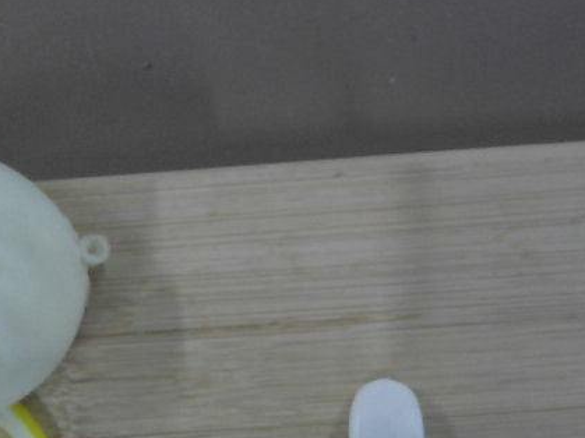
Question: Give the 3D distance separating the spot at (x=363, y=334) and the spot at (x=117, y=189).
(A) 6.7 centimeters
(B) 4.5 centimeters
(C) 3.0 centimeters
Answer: A

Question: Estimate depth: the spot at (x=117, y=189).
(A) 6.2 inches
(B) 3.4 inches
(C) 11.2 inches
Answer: A

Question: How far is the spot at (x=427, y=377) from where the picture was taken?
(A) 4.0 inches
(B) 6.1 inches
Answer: B

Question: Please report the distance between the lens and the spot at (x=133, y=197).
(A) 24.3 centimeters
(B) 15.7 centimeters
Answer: B

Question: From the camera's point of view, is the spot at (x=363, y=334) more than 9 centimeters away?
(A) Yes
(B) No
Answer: A

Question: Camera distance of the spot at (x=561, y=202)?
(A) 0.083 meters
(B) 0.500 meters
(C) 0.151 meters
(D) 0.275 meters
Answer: C

